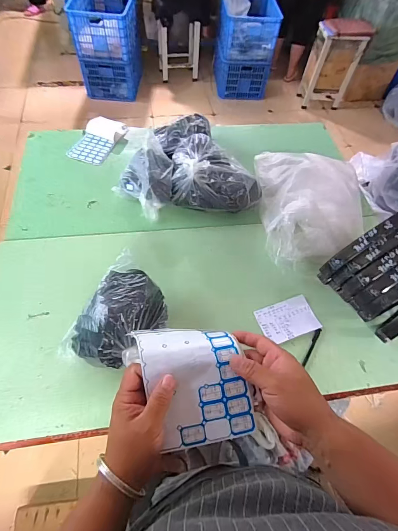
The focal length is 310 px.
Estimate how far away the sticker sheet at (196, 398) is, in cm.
37.0
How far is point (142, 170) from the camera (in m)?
0.914
